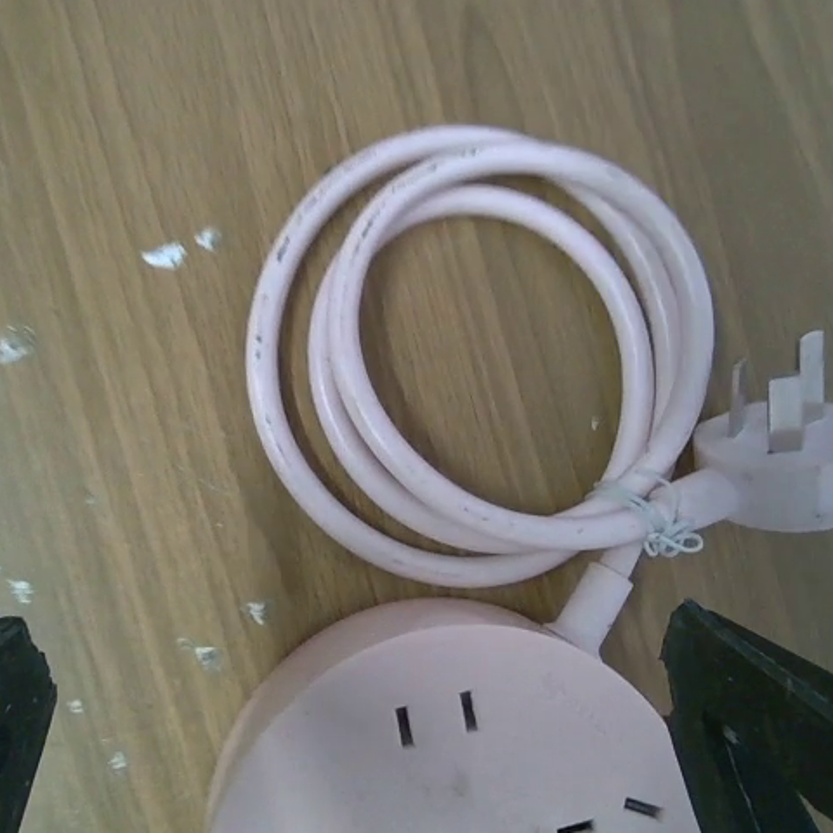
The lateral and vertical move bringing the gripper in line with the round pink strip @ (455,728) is 19 millimeters right and 37 millimeters down.
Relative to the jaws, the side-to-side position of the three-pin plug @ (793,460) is 91 millimeters right.
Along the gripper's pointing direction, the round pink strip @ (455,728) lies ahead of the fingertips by 17 millimeters.
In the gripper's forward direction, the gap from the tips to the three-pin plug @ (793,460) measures 51 millimeters.
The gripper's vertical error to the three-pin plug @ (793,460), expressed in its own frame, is 2 millimeters up.
